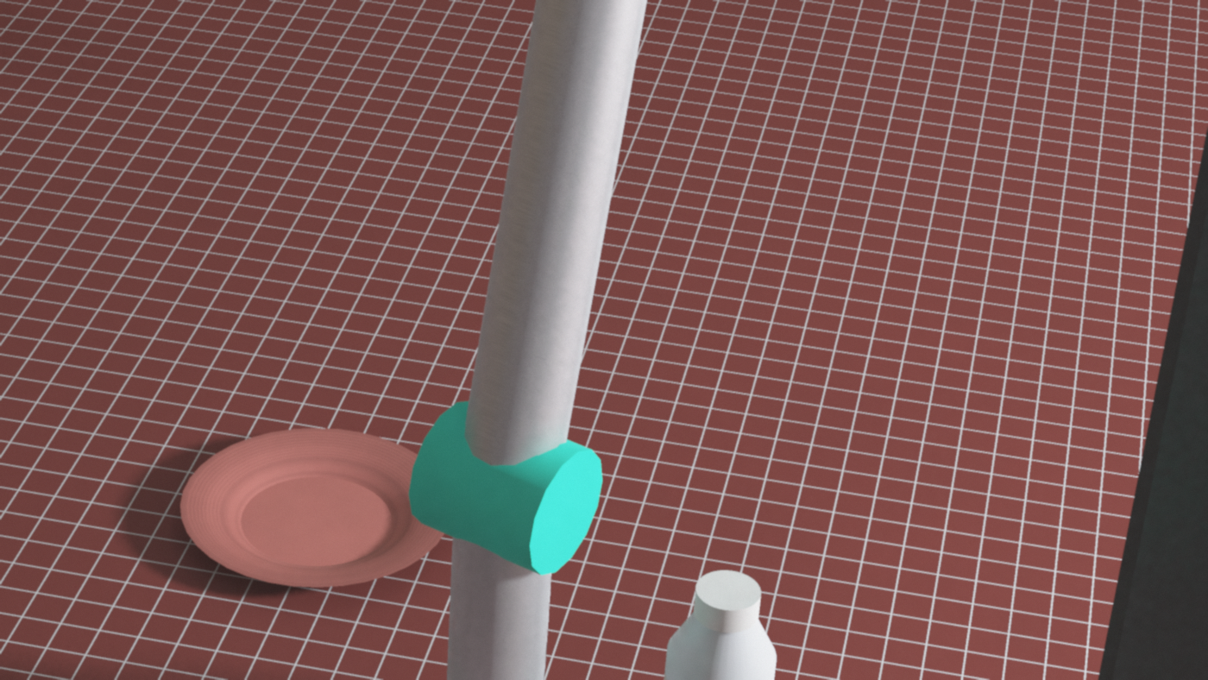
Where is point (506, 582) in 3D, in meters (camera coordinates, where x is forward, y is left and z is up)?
(1.285, 0.044, -0.108)

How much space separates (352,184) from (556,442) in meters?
0.629

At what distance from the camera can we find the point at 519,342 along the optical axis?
1234 millimetres

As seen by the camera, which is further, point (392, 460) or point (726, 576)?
point (392, 460)

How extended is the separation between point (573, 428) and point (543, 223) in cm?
43.4

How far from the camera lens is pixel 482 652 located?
1.308 m

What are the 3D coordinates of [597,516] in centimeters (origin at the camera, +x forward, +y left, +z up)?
(156.6, 0.4, -9.6)

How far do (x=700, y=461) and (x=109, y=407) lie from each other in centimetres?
33.6

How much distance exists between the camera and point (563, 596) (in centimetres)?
150.4

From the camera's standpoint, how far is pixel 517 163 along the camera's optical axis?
1215 millimetres

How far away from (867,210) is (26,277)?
540mm

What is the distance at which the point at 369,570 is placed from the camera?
1491 millimetres

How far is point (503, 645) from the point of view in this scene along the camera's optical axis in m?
1.304

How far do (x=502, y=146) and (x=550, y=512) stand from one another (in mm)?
688

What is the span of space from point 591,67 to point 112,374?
55.9 centimetres

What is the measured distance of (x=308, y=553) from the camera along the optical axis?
1515 mm

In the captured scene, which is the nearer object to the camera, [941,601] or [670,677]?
[670,677]

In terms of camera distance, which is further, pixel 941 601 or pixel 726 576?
pixel 941 601

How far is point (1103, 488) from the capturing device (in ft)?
5.308

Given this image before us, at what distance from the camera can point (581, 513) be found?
1.285 meters

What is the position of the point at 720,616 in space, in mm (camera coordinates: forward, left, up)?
(1307, -53, -126)
